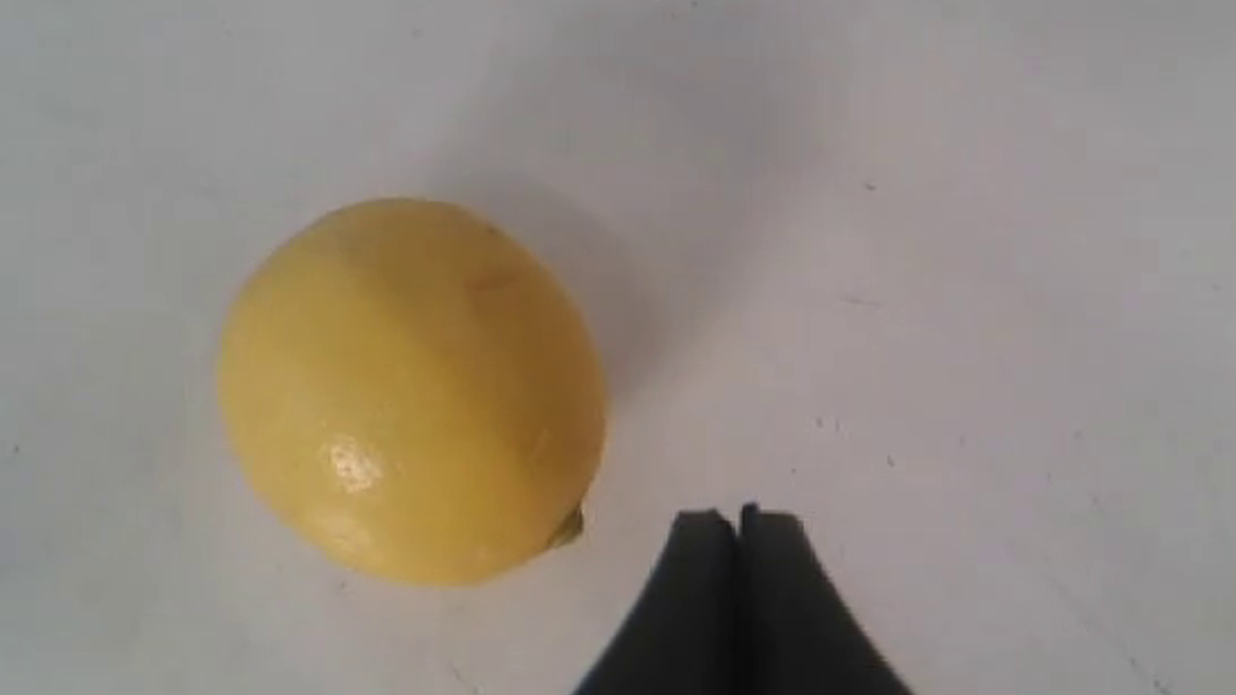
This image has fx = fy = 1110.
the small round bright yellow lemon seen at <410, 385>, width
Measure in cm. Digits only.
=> 5.6
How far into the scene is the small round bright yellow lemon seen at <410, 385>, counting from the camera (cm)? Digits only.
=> 16.1
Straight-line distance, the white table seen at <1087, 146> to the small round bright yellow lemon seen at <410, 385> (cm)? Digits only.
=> 16.6
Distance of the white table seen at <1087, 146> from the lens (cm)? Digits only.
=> 25.5
